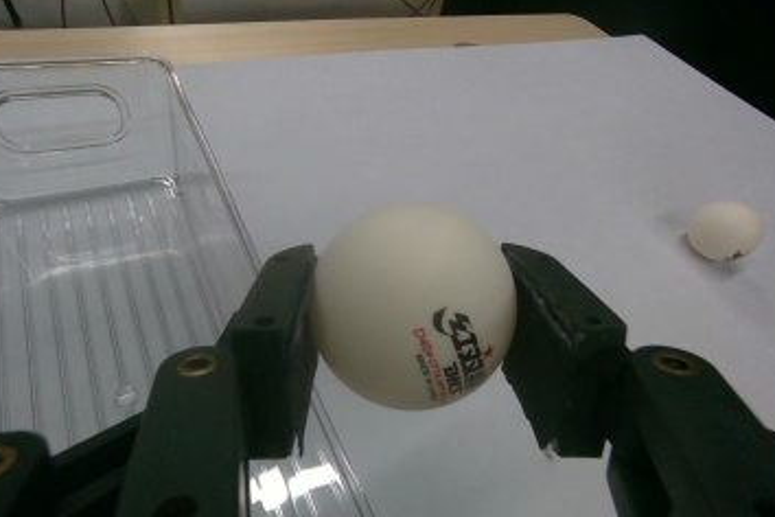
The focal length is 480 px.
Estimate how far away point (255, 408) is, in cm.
7.5
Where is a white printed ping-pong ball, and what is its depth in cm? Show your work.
Position in the image: (727, 226)
Endpoints: (725, 202), (725, 259)
Span in the image = 259 - 202 = 57 px
True span ≈ 3.7 cm
Depth = focal length · true span / span in the image = 480 · 3.7 / 57 = 31.2 cm
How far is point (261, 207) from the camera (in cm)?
27.0
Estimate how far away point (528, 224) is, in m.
0.309
